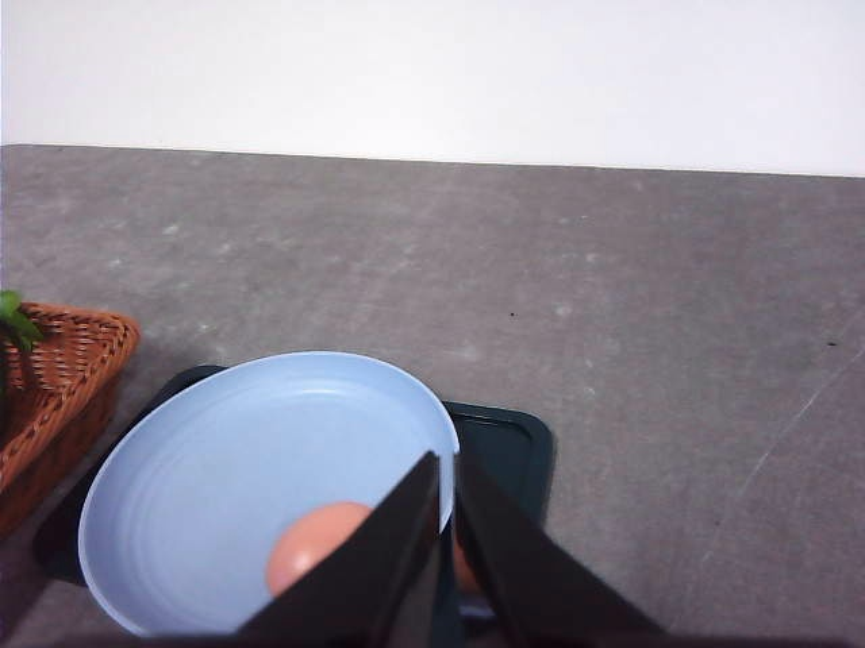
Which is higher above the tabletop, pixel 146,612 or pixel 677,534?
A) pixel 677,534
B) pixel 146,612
B
